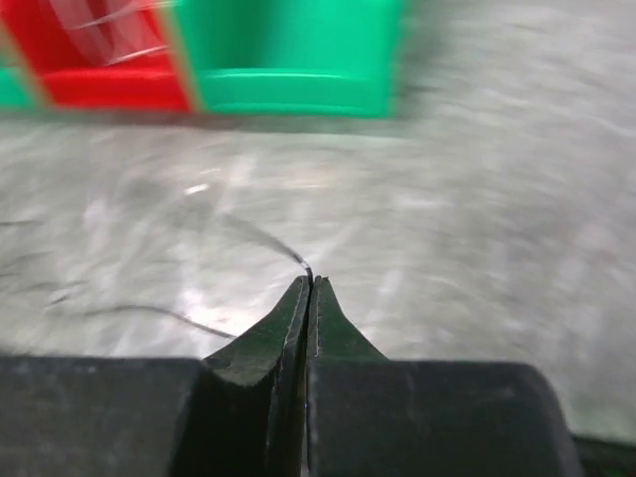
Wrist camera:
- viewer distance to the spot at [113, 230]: 31.8cm
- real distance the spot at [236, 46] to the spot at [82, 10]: 12.0cm
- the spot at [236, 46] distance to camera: 27.7cm
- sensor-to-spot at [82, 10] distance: 29.6cm
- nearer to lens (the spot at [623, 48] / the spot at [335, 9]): The spot at [623, 48]
